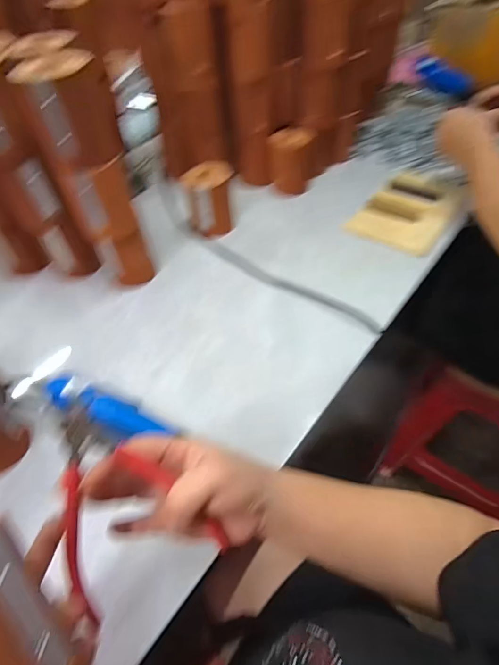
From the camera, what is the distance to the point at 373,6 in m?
0.723

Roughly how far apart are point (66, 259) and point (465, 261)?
67.3 cm

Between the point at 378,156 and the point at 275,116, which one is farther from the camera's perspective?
the point at 378,156

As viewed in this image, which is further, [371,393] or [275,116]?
[371,393]

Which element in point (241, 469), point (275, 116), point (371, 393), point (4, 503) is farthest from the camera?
point (371, 393)

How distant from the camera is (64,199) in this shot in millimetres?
519

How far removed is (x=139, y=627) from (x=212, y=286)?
426 mm

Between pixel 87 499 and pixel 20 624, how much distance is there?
0.090 meters

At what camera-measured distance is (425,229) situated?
2.154 ft

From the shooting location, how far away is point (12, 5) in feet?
2.156

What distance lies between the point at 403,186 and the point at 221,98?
38.4 cm

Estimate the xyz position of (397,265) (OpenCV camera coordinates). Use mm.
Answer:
(236, -107, 601)

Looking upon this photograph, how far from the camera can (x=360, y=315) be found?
21.40 inches

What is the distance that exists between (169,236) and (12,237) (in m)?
0.249

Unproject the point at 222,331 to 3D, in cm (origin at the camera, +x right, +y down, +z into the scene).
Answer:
(-3.8, -0.1, 54.2)

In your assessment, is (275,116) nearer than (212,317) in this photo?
No

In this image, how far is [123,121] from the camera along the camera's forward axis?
3.035 feet

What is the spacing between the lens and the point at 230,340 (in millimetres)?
534

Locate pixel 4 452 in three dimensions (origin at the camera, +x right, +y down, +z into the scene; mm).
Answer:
(-277, 136, 428)

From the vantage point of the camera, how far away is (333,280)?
0.591 metres

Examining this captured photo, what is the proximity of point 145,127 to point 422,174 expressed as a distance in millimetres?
669

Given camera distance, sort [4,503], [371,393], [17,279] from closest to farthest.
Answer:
[4,503]
[17,279]
[371,393]

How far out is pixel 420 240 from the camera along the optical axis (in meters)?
0.644
